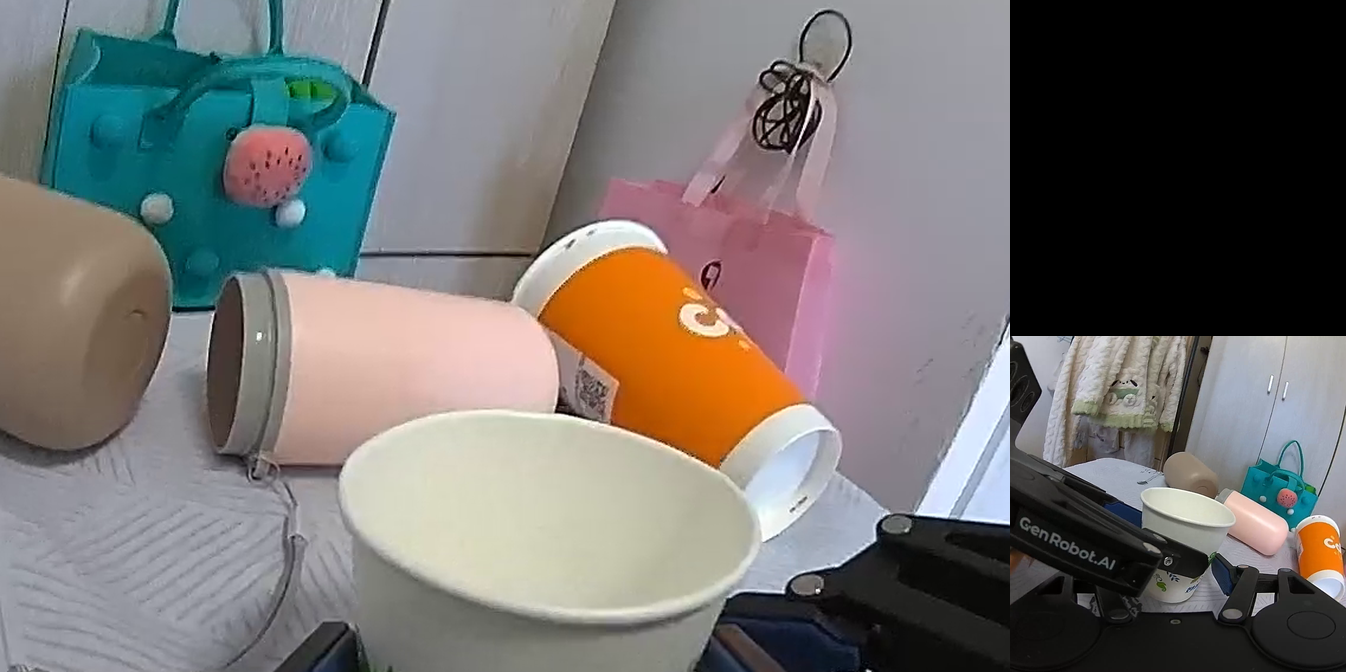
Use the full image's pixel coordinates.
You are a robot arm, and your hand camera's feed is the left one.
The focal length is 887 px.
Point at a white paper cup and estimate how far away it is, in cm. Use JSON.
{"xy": [548, 653], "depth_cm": 11.1}
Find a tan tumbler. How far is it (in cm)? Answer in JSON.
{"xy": [4, 299], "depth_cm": 21.4}
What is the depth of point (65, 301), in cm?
21.6
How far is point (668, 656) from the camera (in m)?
0.117
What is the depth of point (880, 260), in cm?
84.7
